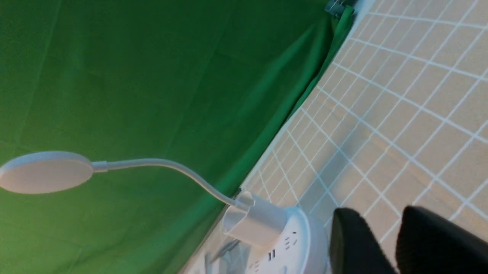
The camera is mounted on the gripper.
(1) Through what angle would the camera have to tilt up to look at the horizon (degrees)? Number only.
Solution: 19
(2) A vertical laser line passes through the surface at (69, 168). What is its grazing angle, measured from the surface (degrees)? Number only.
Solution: 22
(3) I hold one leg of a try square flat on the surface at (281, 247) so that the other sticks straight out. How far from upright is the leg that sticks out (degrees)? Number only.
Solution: 2
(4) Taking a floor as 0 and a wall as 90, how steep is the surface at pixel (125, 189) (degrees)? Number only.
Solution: 88
